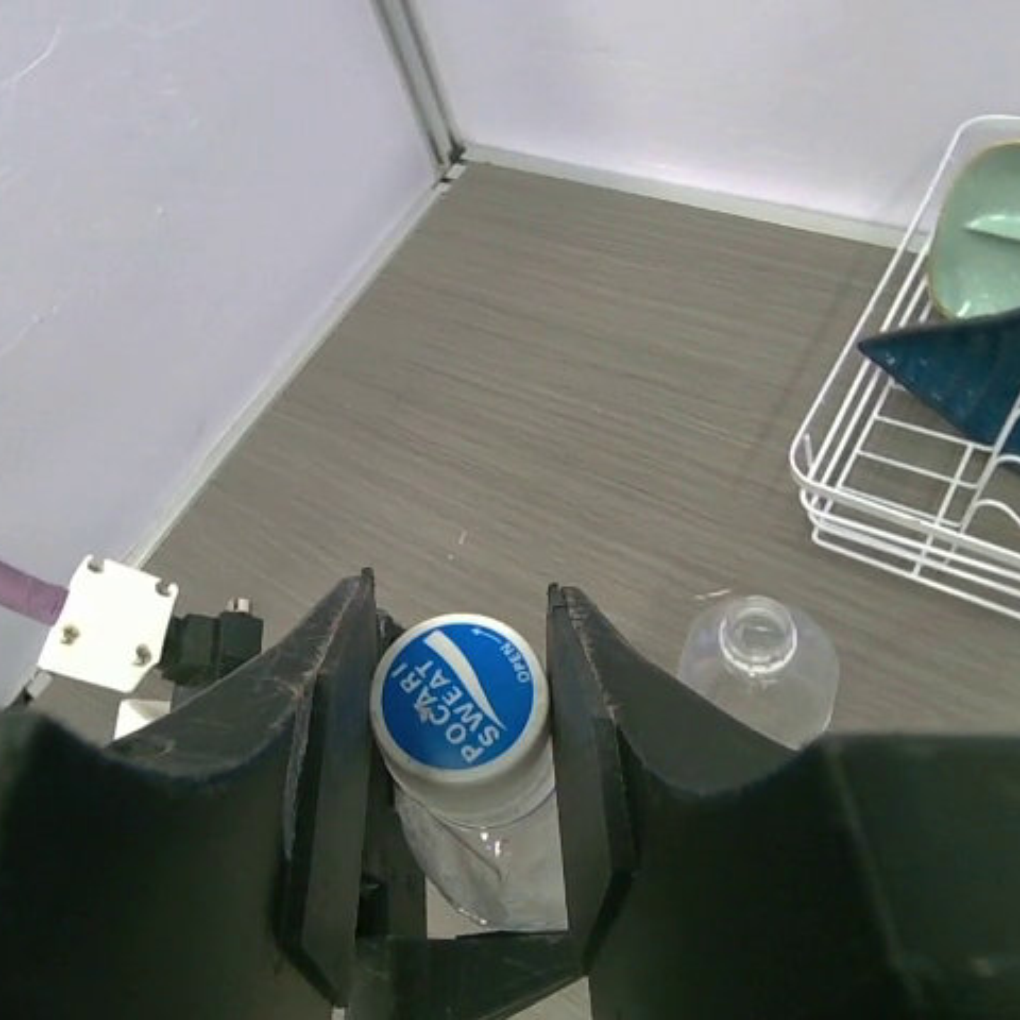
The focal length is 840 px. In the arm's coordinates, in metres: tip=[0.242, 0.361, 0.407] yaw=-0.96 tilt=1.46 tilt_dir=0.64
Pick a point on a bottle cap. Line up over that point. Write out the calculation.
Bottle cap: pixel (462, 689)
Going straight down, the gripper lands at: (681, 908)
Error right in the image ≈ 0.004 m
Error up in the image ≈ -0.021 m, ignoring height (the point only appears above the landing spot because of the viewpoint)
Image right, in the arm's axes = (cos(yaw), sin(yaw)) = (cos(-0.96), sin(-0.96)) = (0.574, -0.819)
Image up, in the arm's axes = (-sin(yaw), cos(yaw)) = (0.819, 0.574)
Move = error right × image right + error up × image up = 0.004 × (0.574, -0.819) + (-0.021) × (0.819, 0.574) = (-0.015, -0.015) m
Target = tip + move = (0.242, 0.361) + (-0.015, -0.015) = (0.227, 0.346) m
Distance to move = √((-0.015)² + (-0.015)²) = 0.021 m
Already lined up (within 0.02 m)? 0.021 ≥ 0.02, so no
